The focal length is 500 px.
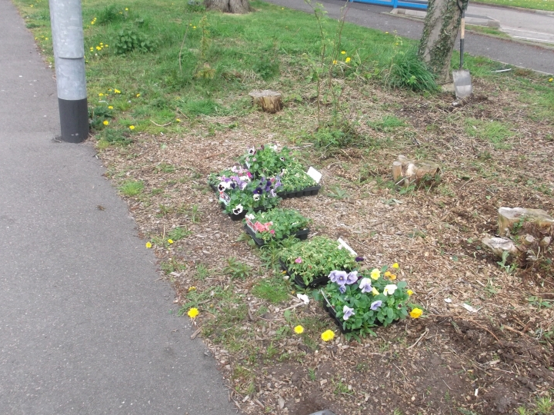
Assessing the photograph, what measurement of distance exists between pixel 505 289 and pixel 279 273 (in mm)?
1533

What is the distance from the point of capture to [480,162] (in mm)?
5224

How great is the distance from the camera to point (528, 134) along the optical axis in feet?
19.6

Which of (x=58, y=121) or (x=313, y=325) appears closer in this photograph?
(x=313, y=325)

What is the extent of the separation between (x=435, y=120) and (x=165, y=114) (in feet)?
11.1

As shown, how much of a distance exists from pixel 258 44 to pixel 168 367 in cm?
759

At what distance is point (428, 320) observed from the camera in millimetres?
3077

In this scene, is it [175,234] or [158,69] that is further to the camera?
[158,69]

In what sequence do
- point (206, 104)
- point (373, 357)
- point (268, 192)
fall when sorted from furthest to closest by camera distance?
point (206, 104), point (268, 192), point (373, 357)

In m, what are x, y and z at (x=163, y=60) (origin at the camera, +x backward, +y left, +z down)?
(-8.05, 1.81, -2.35)

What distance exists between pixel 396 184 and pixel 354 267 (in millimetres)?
1604

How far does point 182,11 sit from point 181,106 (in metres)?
6.48

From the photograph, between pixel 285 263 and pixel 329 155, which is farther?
pixel 329 155

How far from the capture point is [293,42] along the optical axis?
30.8 ft

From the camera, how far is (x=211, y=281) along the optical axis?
3.40 m

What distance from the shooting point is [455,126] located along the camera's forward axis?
6150 mm

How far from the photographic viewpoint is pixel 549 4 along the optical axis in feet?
72.3

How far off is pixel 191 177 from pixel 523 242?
2911mm

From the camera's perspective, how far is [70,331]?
9.67ft

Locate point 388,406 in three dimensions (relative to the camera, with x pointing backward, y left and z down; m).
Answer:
(-2.54, -0.57, 1.01)

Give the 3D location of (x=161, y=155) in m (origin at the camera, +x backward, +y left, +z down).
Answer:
(-5.24, 1.20, -0.54)

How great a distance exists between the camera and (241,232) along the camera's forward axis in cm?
396

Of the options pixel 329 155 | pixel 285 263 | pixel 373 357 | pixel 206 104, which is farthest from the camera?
pixel 206 104
